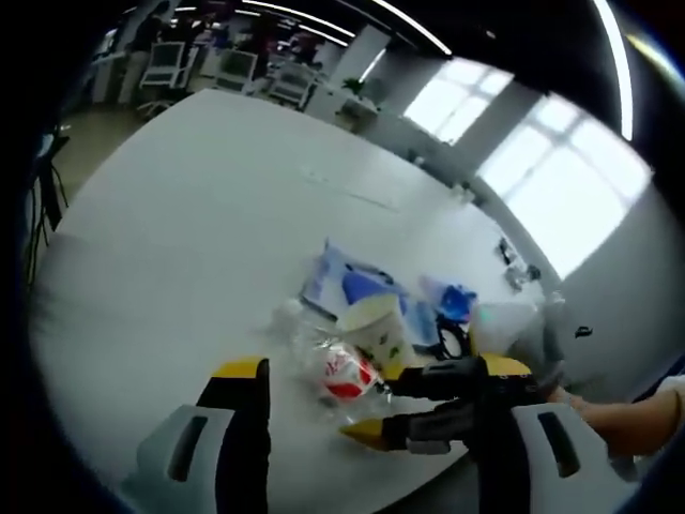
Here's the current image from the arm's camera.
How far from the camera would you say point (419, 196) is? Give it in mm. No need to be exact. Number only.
819

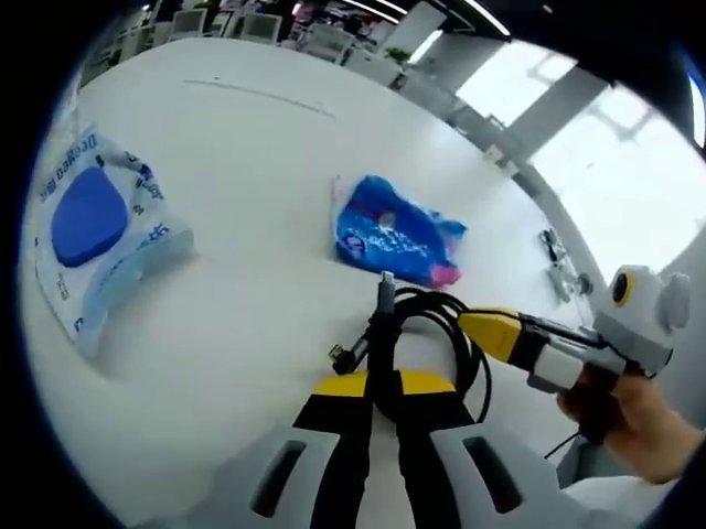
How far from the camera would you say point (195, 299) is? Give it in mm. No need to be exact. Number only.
104

